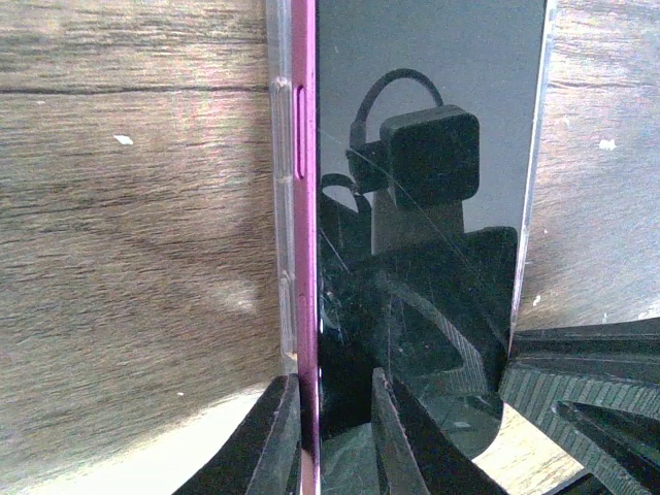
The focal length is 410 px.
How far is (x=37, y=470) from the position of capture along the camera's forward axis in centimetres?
8.6

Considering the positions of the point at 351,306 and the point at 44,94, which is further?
the point at 351,306

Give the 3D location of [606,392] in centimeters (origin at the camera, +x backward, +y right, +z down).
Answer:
(-10.3, 7.0, 3.6)

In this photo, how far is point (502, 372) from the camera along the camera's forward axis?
0.126 metres

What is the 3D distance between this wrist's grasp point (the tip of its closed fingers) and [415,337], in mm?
27

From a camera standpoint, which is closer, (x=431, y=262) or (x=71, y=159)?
(x=71, y=159)

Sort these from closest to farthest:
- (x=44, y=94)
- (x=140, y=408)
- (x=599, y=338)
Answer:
(x=44, y=94) → (x=140, y=408) → (x=599, y=338)

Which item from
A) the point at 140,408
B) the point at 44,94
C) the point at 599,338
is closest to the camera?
the point at 44,94

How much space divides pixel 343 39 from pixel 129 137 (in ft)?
0.156

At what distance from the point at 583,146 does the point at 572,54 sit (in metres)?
0.031

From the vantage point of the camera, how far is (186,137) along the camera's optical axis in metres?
0.083

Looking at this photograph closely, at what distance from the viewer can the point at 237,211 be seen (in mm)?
91

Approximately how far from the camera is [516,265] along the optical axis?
123 millimetres

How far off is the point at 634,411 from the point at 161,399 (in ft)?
0.379

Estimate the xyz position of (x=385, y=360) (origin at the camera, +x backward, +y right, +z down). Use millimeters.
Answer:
(-104, 13, 28)

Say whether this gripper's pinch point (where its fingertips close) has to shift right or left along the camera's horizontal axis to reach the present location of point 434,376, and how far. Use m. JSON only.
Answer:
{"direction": "right", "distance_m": 0.028}

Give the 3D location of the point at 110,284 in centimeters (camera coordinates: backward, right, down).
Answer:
(-8.3, -4.6, 0.7)

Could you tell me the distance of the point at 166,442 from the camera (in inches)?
3.83

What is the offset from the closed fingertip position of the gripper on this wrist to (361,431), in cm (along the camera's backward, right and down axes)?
(-0.9, 0.6, 1.2)

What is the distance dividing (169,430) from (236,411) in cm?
1.6

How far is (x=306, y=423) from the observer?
98 millimetres

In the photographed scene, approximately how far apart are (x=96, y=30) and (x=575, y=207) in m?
0.150

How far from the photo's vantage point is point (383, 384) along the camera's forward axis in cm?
8.3

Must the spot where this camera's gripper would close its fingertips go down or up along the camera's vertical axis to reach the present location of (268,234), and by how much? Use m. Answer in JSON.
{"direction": "up", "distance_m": 0.039}

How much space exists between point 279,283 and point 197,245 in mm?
22

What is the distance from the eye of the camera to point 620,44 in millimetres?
132
